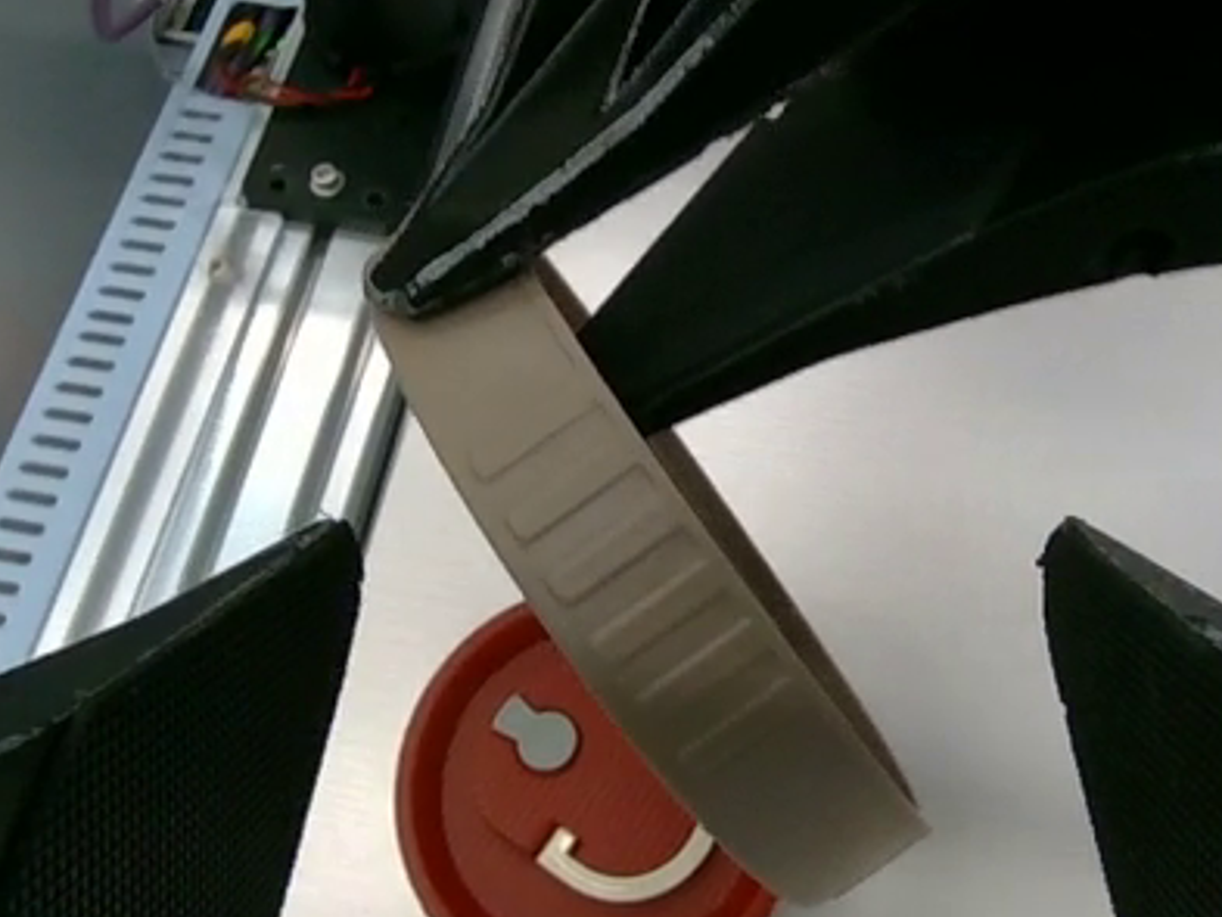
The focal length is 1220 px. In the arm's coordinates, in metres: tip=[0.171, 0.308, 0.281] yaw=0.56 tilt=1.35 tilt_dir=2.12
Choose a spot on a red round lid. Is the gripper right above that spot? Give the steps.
Red round lid: at (558, 862)
Going straight down, the gripper lands at: (690, 554)
Gap right in the image ≈ -0.024 m
Gap up in the image ≈ -0.014 m
Image right, in the arm's axes = (cos(yaw), sin(yaw)) = (cos(0.56), sin(0.56)) = (0.847, 0.531)
Image up, in the arm's axes = (-sin(yaw), cos(yaw)) = (-0.531, 0.847)
Move = gap right * image right + gap up * image up = -0.024 * (0.847, 0.531) + (-0.014) * (-0.531, 0.847) = (-0.013, -0.025) m
Goal = tip + move = (0.171, 0.308) + (-0.013, -0.025) = (0.158, 0.283) m
Length of the move = sqrt((-0.013)^2 + (-0.025)^2) = 0.028 m
Lined up (within 0.02 m)? 0.028 >= 0.02, so no
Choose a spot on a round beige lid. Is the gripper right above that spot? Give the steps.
Round beige lid: at (607, 520)
Going straight down, the gripper lands at: (690, 554)
Gap right in the image ≈ -0.009 m
Gap up in the image ≈ -0.004 m
Image right, in the arm's axes = (cos(yaw), sin(yaw)) = (cos(0.56), sin(0.56)) = (0.847, 0.531)
Image up, in the arm's axes = (-sin(yaw), cos(yaw)) = (-0.531, 0.847)
Move = gap right * image right + gap up * image up = -0.009 * (0.847, 0.531) + (-0.004) * (-0.531, 0.847) = (-0.005, -0.008) m
Goal = tip + move = (0.171, 0.308) + (-0.005, -0.008) = (0.166, 0.300) m
Length of the move = sqrt((-0.005)^2 + (-0.008)^2) = 0.009 m
Lined up (within 0.02 m)? 0.009 < 0.02, so yes
